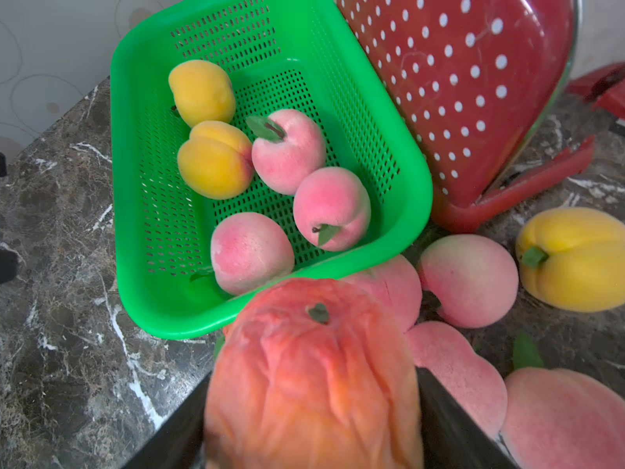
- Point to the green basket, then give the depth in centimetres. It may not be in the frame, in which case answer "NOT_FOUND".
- (188, 321), 19.7 cm
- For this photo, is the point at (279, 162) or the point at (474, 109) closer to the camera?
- the point at (474, 109)
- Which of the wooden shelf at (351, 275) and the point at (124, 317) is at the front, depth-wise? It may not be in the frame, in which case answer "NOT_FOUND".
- NOT_FOUND
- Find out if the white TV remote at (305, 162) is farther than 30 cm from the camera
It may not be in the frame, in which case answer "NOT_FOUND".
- NOT_FOUND
